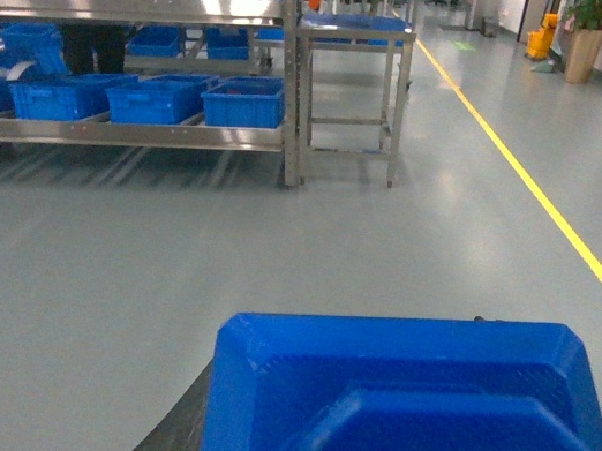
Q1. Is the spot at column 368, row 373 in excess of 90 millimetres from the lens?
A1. No.

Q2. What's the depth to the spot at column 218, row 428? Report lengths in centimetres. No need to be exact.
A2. 7 centimetres.

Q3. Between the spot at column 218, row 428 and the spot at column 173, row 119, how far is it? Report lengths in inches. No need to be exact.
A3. 91 inches.

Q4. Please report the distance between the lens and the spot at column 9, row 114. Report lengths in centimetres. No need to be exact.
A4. 239 centimetres.

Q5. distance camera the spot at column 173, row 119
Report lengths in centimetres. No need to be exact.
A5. 224 centimetres.

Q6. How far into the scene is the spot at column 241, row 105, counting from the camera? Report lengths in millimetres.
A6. 2168 millimetres.

